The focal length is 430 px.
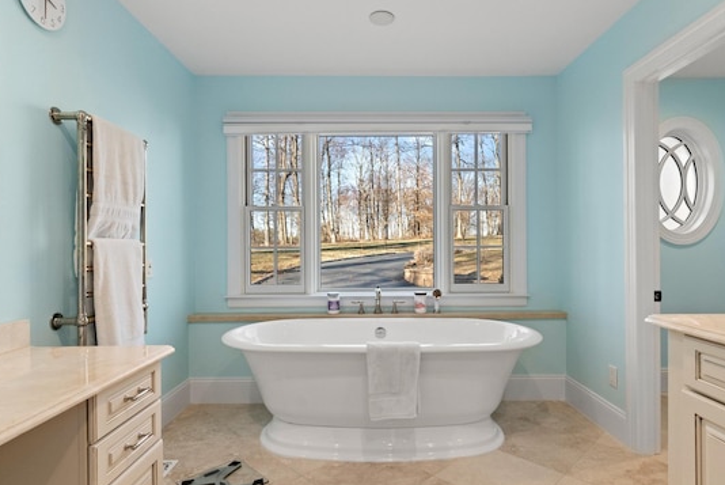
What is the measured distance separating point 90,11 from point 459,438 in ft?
9.56

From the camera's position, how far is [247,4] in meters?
2.35

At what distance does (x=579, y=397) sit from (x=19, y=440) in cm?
308

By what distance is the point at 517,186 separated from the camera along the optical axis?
3304mm

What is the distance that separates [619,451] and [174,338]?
285 centimetres

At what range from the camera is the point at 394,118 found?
3.25 m

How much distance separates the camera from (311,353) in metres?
2.29

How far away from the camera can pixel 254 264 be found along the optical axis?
3359 mm

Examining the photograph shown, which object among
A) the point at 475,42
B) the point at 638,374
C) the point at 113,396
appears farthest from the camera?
the point at 475,42

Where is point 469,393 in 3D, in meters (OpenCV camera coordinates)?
(0.60, 0.84, 2.37)

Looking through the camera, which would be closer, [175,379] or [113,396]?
[113,396]

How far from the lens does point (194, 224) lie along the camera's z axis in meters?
3.28

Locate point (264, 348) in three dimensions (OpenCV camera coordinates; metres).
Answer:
(-0.53, 0.57, 2.32)

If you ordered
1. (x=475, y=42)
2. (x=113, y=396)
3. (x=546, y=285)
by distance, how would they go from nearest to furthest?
(x=113, y=396) → (x=475, y=42) → (x=546, y=285)

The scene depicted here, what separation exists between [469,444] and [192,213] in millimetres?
2472

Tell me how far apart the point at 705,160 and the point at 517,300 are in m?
1.91

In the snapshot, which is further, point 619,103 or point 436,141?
point 436,141

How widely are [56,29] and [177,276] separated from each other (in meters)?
1.63

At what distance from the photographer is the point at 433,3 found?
7.65 ft

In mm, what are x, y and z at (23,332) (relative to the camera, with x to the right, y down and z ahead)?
(-1317, 349, 1686)

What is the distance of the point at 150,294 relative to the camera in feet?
8.73

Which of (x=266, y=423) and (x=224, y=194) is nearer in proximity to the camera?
(x=266, y=423)

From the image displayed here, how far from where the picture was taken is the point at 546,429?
2.64 m
